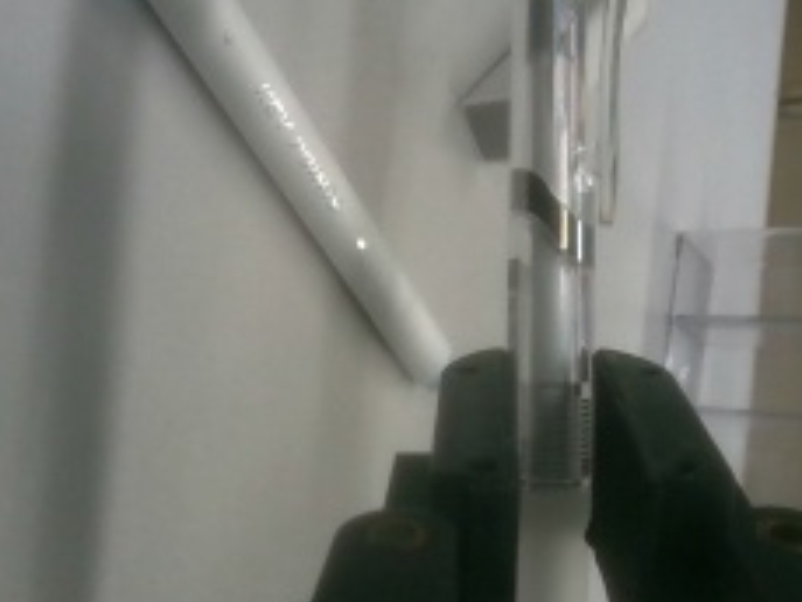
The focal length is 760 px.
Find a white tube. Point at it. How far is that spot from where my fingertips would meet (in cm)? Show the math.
Where the fingertips would meet: pixel (542, 405), depth ≈ 11.2 cm
White tube: pixel (320, 194), depth ≈ 15.3 cm
Ahead = object depth - fingertip depth = 15.3 - 11.2 = 4.1 cm
Right of the fingertips ≈ -4.1 cm
Down from the fingertips ≈ -4.0 cm
Total distance = √(ahead² + right² + down²) = √(4.1² + (-4.1)² + (-4.0)²) = 7.0 cm
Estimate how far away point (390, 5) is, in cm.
18.2
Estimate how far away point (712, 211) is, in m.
0.41
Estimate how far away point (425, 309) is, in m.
0.18
